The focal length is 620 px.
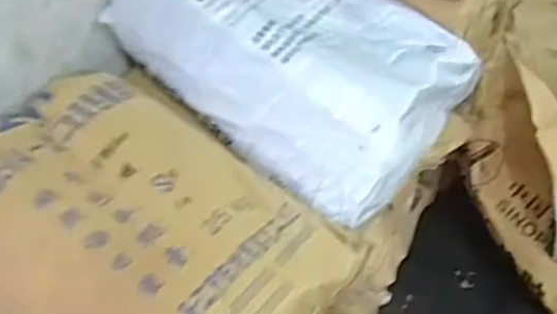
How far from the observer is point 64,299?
933mm

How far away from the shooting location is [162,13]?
1143 mm

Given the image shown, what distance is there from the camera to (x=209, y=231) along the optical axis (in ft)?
3.088

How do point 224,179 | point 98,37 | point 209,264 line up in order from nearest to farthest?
point 209,264, point 224,179, point 98,37

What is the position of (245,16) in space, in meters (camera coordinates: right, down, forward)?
(-0.060, -0.260, 1.129)

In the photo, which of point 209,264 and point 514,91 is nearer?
point 209,264

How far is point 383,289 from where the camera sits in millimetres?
1231

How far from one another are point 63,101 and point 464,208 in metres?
1.002

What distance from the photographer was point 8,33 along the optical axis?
3.481 ft

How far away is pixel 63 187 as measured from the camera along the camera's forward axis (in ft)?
3.187

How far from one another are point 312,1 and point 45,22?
48.4 centimetres

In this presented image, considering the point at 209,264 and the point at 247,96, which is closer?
the point at 209,264

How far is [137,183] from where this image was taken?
3.229 ft

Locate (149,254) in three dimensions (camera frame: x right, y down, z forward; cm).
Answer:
(-18.4, 13.8, 90.4)

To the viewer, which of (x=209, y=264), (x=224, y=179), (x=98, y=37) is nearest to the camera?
(x=209, y=264)

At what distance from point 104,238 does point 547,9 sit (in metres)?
1.467

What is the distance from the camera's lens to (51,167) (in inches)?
39.31

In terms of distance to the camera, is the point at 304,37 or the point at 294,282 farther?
the point at 304,37

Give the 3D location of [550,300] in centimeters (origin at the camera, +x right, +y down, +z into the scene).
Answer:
(57.0, 30.2, 127.5)

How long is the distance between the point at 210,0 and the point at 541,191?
0.783 m

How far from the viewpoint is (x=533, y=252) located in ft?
4.166

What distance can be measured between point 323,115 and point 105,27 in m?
0.480

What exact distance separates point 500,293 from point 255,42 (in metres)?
0.846
